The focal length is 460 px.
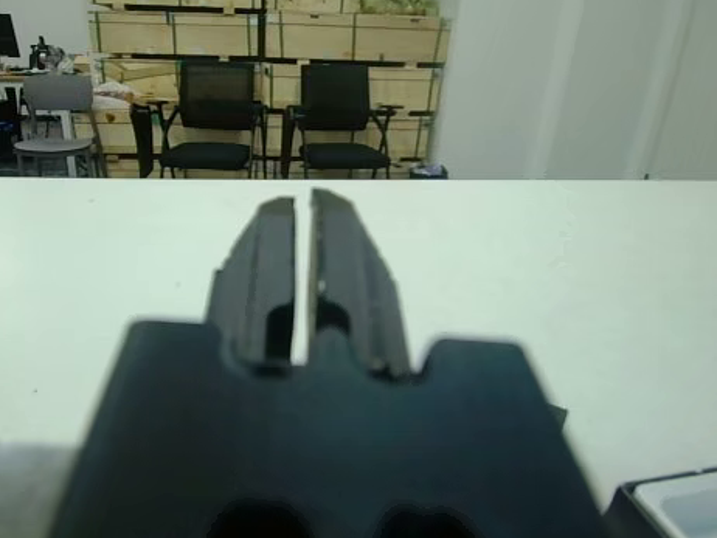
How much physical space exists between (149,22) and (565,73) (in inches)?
95.32

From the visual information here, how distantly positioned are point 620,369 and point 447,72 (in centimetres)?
269.9

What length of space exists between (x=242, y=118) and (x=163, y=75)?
0.595 meters

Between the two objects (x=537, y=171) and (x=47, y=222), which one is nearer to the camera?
(x=47, y=222)

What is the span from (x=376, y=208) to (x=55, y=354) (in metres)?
0.398

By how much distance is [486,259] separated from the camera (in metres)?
0.459

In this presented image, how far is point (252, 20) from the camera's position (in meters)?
2.660

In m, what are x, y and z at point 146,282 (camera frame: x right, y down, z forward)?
(-0.175, 0.012, 0.362)

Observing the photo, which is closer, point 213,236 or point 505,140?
point 213,236

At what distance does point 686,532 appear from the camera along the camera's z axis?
0.203 m

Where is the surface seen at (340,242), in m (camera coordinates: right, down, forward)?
(-0.004, -0.005, 0.093)

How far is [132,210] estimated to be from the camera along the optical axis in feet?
1.656

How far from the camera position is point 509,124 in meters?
2.811

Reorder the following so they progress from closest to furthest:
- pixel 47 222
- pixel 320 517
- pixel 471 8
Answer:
pixel 320 517, pixel 47 222, pixel 471 8

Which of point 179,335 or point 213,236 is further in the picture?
point 213,236

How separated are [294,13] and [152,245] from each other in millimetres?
2738

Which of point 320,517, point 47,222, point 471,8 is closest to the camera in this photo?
point 320,517

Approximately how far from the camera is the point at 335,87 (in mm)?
2583

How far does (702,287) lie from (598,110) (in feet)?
8.537

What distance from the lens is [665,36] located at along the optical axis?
2.480m

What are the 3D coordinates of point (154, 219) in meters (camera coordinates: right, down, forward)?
(-0.227, -0.055, 0.485)

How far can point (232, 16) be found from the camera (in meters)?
2.634

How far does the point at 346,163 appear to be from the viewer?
7.857 ft
